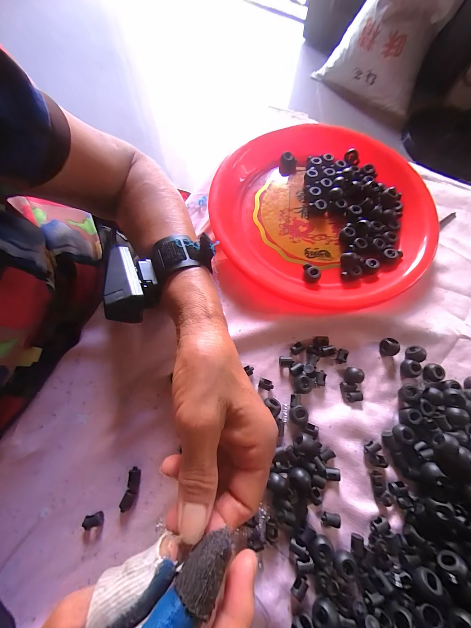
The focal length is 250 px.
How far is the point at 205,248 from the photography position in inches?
8.39

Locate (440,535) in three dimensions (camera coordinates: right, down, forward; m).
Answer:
(0.163, 0.176, 0.200)

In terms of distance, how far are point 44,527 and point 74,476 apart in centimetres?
4.1

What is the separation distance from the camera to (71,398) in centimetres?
23.7

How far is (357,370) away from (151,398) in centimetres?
20.1

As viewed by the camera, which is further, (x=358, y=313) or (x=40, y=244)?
(x=358, y=313)

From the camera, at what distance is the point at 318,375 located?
248 millimetres

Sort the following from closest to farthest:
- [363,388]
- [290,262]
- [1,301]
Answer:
[1,301], [363,388], [290,262]

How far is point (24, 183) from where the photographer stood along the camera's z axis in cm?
18.9

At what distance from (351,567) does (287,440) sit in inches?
3.77

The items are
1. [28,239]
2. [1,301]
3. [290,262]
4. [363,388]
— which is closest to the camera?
[1,301]

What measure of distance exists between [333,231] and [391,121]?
1.235m

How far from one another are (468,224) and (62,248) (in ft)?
1.593

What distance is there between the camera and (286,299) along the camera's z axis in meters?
0.255

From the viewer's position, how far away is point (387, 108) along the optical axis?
1.111 metres

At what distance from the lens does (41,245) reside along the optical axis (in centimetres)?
21.9

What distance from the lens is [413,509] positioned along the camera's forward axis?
21.1 cm

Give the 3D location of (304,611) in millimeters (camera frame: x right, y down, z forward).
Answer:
(52, 224, 190)

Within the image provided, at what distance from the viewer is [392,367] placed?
25.6cm

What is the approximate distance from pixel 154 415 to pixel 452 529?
260 millimetres

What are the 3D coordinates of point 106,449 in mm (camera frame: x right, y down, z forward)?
(-115, 121, 225)

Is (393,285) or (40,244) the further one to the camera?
(393,285)

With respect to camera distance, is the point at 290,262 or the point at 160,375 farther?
the point at 290,262
